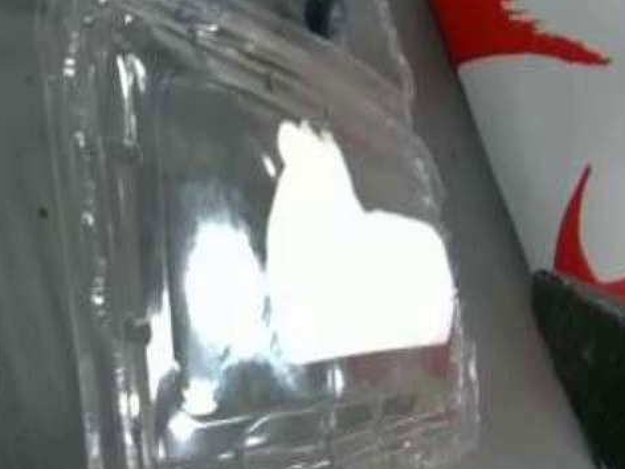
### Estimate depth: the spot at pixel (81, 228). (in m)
about 0.149 m

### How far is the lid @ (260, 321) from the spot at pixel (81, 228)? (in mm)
about 58 mm

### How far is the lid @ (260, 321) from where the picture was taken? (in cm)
about 18.6 cm

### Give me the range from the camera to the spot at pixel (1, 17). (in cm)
about 15.7 cm

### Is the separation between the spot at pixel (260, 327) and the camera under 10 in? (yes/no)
yes

